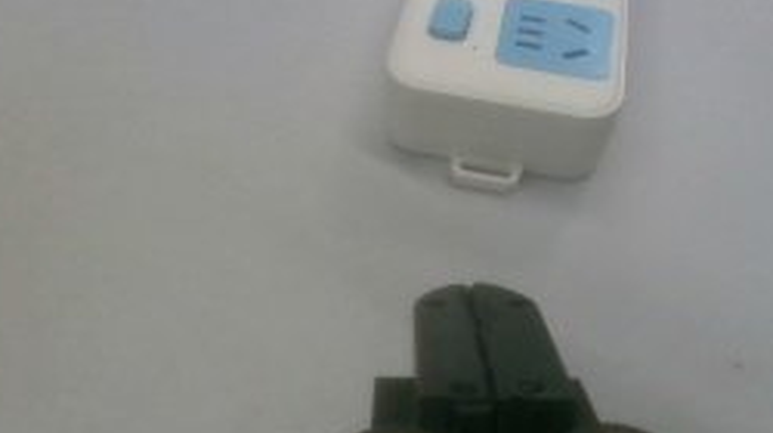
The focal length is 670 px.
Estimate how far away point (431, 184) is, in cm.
21.2
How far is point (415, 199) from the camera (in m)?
0.208
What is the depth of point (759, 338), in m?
0.188
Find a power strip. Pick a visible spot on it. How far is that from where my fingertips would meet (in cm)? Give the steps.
Where the fingertips would meet: pixel (463, 332), depth ≈ 11.2 cm
Power strip: pixel (505, 94), depth ≈ 19.3 cm
Ahead = object depth − fingertip depth = 19.3 − 11.2 = 8.1 cm
Right of the fingertips ≈ 1.8 cm
Down from the fingertips ≈ -6.4 cm
Total distance = √(ahead² + right² + down²) = √(8.1² + 1.8² + (-6.4)²) = 10.5 cm
